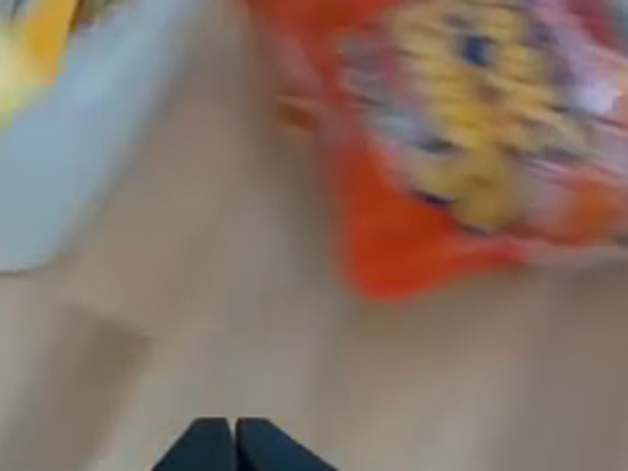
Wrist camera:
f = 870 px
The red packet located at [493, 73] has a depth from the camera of 250 mm.
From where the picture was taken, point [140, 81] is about 265 mm away.
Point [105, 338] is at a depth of 251 mm.
